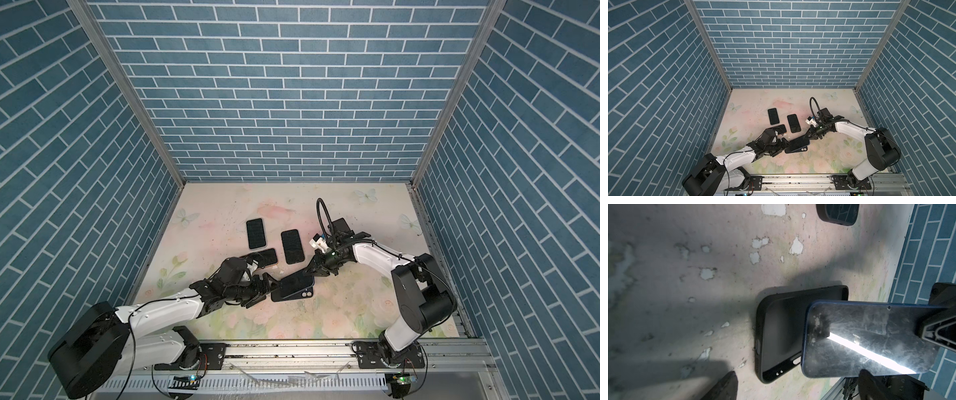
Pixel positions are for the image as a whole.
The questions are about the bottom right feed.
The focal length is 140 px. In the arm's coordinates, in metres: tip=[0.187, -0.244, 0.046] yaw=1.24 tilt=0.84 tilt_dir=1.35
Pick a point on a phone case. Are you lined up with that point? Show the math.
Phone case: pixel (777, 333)
Going straight down, the gripper lands at: (765, 351)
Offset right in the picture ≈ 0.014 m
Offset up in the picture ≈ 0.010 m
Picture right, in the arm's axes = (cos(yaw), sin(yaw)) = (cos(1.24), sin(1.24)) = (0.325, 0.946)
Picture up, in the arm's axes = (-sin(yaw), cos(yaw)) = (-0.946, 0.325)
Move = offset right × picture right + offset up × picture up = 0.014 × (0.325, 0.946) + 0.010 × (-0.946, 0.325) = (-0.005, 0.016) m
Target = tip + move = (0.187, -0.244) + (-0.005, 0.016) = (0.182, -0.228) m
Distance to move = √((-0.005)² + 0.016²) = 0.017 m
Lined up (within 0.02 m)? 0.017 < 0.02, so yes
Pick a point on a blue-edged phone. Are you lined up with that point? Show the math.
Blue-edged phone: pixel (868, 338)
Going straight down, the gripper lands at: (765, 351)
Offset right in the picture ≈ 0.077 m
Offset up in the picture ≈ -0.002 m
Picture right, in the arm's axes = (cos(yaw), sin(yaw)) = (cos(1.24), sin(1.24)) = (0.325, 0.946)
Picture up, in the arm's axes = (-sin(yaw), cos(yaw)) = (-0.946, 0.325)
Move = offset right × picture right + offset up × picture up = 0.077 × (0.325, 0.946) + (-0.002) × (-0.946, 0.325) = (0.027, 0.072) m
Target = tip + move = (0.187, -0.244) + (0.027, 0.072) = (0.214, -0.172) m
Distance to move = √(0.027² + 0.072²) = 0.077 m
Lined up (within 0.02 m)? 0.077 ≥ 0.02, so no
